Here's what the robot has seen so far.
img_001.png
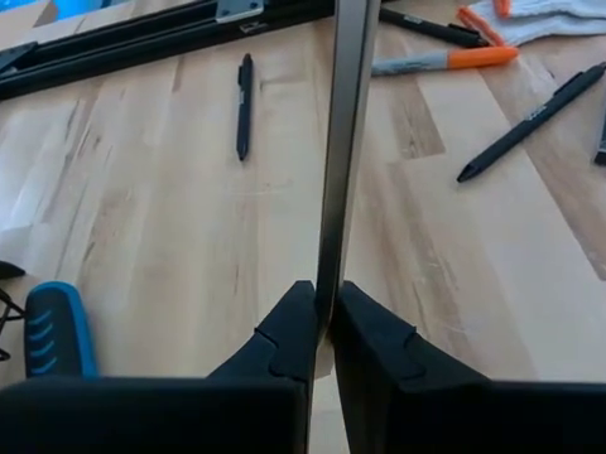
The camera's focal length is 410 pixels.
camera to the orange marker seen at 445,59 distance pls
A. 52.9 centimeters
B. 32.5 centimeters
B
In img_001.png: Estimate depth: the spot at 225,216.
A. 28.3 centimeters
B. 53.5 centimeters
A
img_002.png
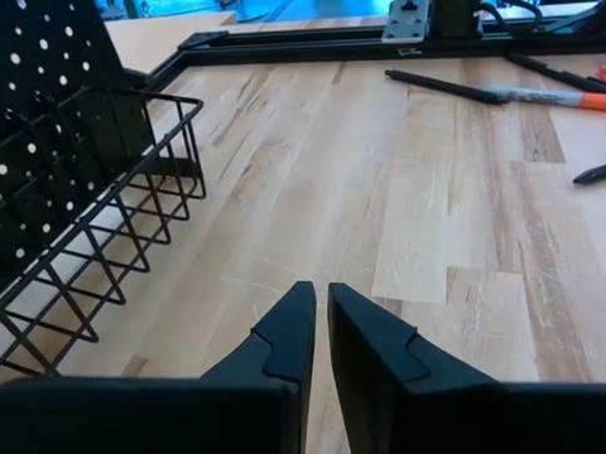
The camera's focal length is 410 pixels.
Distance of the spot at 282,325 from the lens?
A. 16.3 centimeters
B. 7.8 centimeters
B
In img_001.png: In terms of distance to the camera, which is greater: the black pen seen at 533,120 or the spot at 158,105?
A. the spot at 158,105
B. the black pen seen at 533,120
A
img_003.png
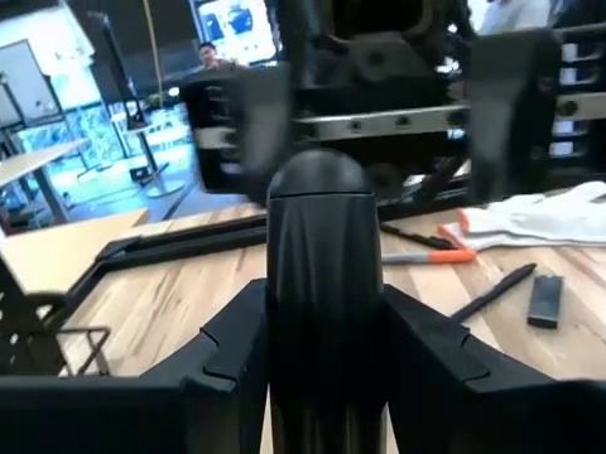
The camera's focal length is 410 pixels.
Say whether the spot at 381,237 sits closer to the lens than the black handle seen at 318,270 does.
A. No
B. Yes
A
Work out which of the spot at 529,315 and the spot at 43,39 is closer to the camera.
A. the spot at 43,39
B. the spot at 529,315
B
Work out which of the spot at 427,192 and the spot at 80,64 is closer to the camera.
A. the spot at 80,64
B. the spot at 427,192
B
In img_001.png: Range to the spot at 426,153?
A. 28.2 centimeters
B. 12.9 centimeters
A
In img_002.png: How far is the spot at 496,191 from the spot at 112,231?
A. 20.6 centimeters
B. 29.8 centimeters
B
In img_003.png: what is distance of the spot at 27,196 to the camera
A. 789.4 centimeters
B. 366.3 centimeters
B
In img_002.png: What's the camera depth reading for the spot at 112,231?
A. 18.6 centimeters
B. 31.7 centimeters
B
